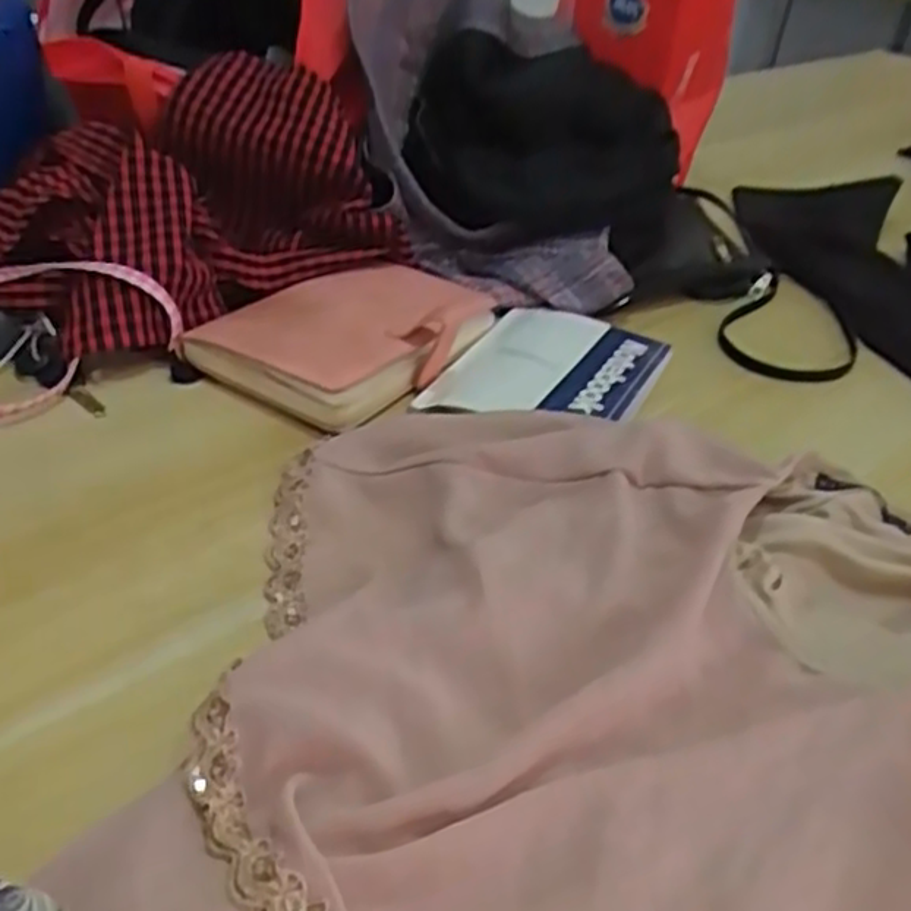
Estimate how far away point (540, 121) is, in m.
0.754
